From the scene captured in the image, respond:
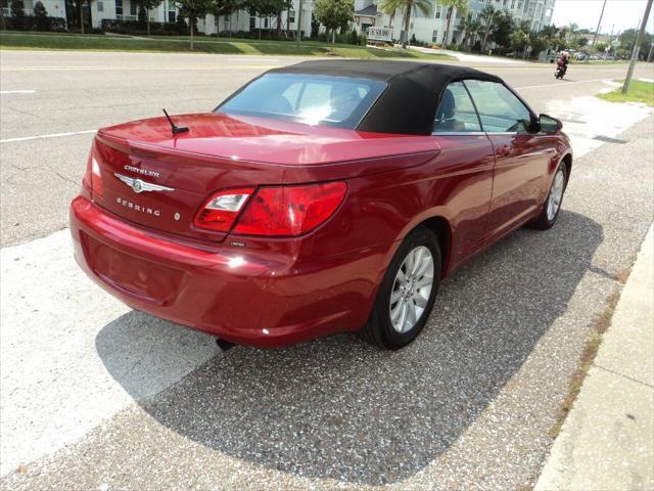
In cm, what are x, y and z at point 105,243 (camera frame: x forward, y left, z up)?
(266, 109, 1)

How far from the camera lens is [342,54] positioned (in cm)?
3900

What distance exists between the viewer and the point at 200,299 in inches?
92.7

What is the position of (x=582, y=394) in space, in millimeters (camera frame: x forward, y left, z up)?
(2943, -1400, -813)

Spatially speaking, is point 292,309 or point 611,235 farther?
point 611,235

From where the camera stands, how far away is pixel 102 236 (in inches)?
105

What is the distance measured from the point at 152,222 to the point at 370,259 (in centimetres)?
104

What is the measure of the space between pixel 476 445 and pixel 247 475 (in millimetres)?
1065

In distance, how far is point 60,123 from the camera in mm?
8453

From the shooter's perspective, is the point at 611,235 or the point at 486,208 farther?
the point at 611,235

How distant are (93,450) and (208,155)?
138cm

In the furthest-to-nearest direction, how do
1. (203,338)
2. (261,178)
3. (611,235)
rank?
(611,235)
(203,338)
(261,178)

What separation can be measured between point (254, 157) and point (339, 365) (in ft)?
4.29

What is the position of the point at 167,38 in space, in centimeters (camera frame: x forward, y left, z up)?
(3794, 1127, 1459)

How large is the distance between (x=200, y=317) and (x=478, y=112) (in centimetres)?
246

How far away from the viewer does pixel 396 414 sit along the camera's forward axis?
2.67m

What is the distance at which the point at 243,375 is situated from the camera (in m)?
2.87

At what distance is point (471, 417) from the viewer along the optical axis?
270cm

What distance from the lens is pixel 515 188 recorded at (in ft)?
13.8

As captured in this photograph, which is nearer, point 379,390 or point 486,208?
point 379,390

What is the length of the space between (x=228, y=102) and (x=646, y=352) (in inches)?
126

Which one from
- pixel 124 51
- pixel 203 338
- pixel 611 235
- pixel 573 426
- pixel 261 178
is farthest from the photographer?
pixel 124 51

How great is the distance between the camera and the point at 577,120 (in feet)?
47.2
